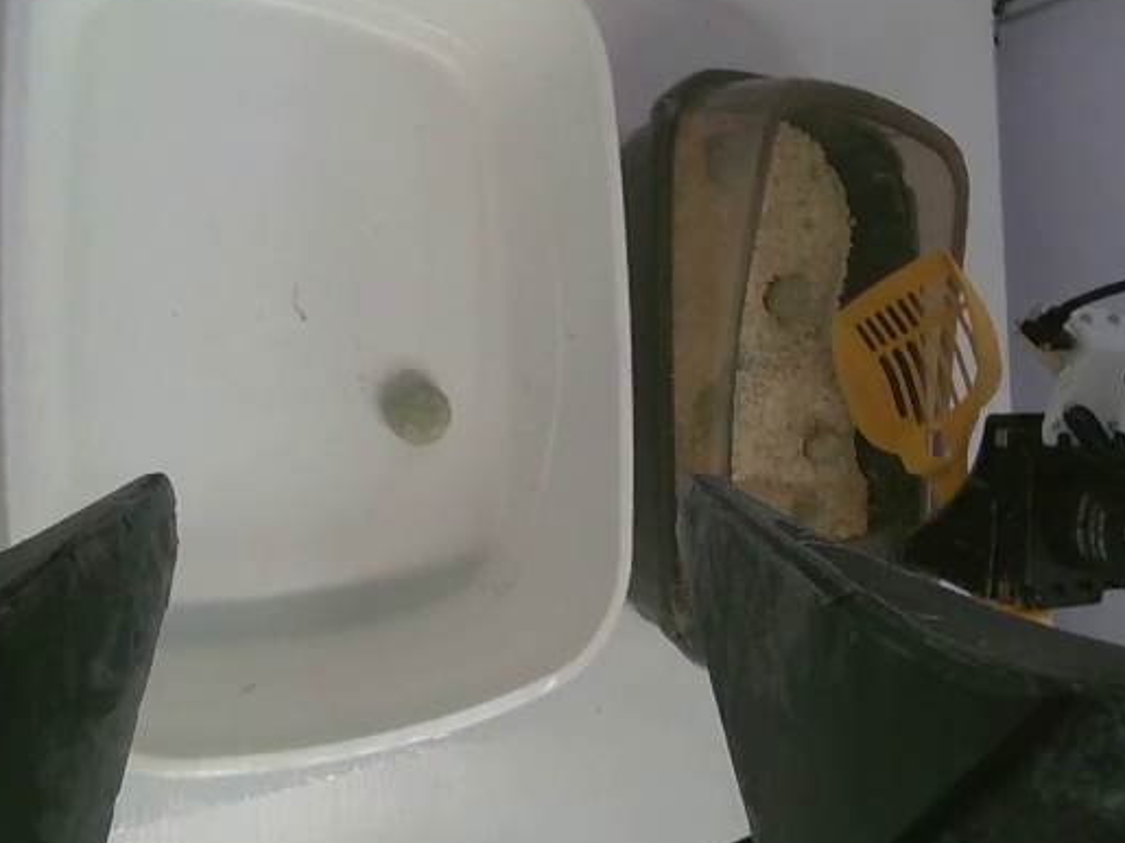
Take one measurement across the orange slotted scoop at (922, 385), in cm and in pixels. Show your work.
True span ≈ 9.1 cm
Opposite edges: (860, 427), (994, 337)
Span in the image = √((994 - 860)² + (427 - 337)²) = 161 px
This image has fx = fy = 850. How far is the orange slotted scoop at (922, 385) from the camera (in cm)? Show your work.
Depth = focal length × true span / span in the image = 850 × 9.1 / 161 = 48.0 cm
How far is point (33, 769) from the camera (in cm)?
9.7
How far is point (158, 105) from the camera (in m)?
0.381
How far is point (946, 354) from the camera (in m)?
0.502
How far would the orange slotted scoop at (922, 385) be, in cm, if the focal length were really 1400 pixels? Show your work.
Depth = focal length × true span / span in the image = 1400 × 9.1 / 161 = 79.1 cm
